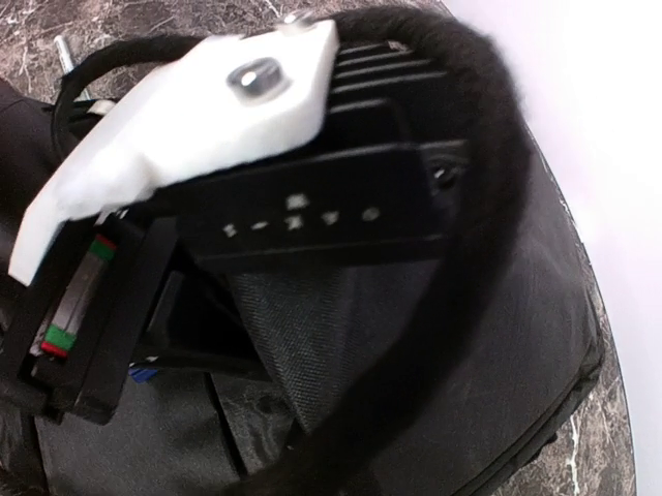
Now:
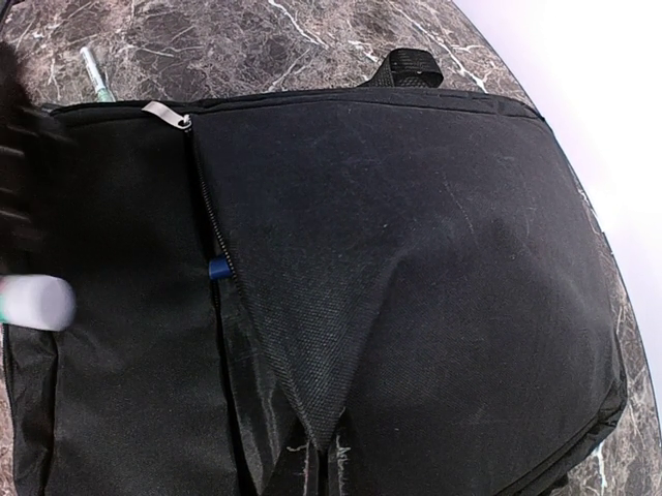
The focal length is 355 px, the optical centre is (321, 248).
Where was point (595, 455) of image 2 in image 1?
[568, 461]
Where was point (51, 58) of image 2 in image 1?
[23, 46]
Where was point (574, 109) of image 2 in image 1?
[560, 118]
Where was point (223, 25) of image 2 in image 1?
[205, 17]
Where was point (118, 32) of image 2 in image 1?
[95, 20]
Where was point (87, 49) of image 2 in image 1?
[61, 37]
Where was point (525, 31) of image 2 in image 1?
[515, 37]
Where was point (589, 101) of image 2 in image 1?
[575, 112]
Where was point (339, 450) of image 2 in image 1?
on the gripper
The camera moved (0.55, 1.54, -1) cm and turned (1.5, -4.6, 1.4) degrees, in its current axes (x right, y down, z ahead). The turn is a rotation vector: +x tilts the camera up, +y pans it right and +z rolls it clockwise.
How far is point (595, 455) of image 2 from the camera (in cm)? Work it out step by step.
In image 1: (568, 461)
Lens distortion: too large to triangulate
Estimated depth ≈ 25.8 cm
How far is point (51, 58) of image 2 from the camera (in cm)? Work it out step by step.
In image 1: (23, 46)
Lens distortion: too large to triangulate
Estimated depth ≈ 29.0 cm
